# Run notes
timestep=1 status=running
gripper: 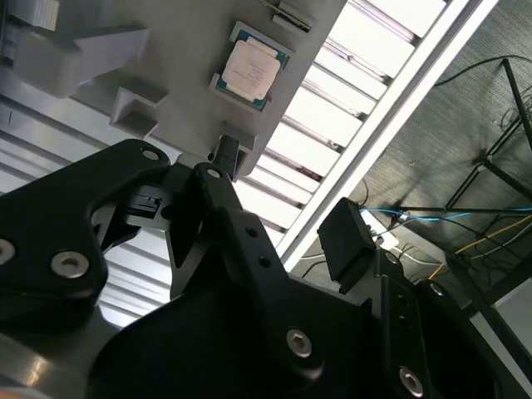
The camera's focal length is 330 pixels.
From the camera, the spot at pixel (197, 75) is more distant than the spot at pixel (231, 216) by 8.6 inches.
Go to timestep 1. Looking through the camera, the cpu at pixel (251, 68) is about 11.4 inches away.
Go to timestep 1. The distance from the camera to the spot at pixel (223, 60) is 11.8 inches.
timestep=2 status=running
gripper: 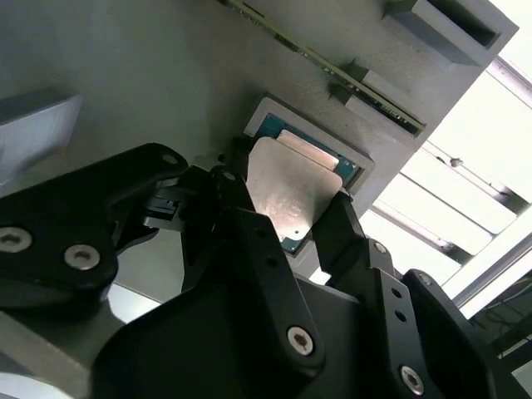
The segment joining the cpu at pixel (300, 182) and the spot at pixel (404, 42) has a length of 2.8 inches.
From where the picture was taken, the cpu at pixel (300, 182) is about 5.6 inches away.
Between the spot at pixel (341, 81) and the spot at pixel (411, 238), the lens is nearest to the spot at pixel (341, 81).
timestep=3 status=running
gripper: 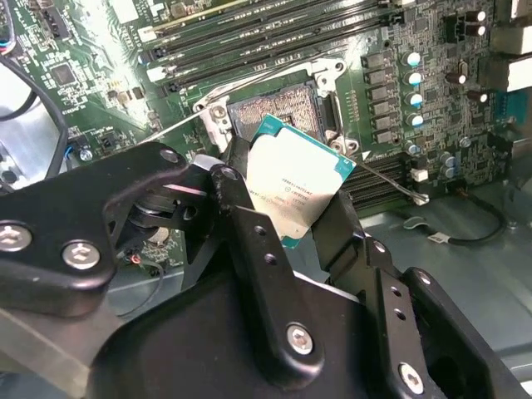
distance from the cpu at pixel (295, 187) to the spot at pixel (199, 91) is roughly 4.4 inches
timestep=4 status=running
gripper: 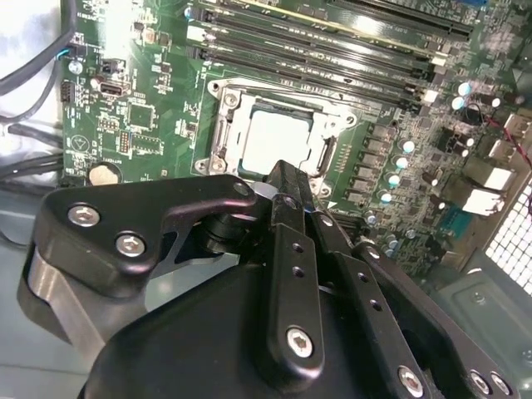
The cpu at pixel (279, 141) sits 8.9 inches from the camera.
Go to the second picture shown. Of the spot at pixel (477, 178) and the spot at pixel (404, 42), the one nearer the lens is the spot at pixel (404, 42).
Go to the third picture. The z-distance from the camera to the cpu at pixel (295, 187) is 5.7 inches.
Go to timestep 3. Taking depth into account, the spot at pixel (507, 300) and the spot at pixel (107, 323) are 7.6 inches apart.
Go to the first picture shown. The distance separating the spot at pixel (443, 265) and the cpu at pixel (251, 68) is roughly 57.7 inches.
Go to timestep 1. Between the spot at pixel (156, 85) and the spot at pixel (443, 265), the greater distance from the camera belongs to the spot at pixel (443, 265).
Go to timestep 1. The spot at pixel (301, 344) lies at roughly 2.5 inches from the camera.
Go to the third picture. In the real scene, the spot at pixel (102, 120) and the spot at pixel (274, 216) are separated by 5.8 inches, point to point.
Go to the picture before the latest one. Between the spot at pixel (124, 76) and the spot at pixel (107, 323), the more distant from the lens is the spot at pixel (124, 76).
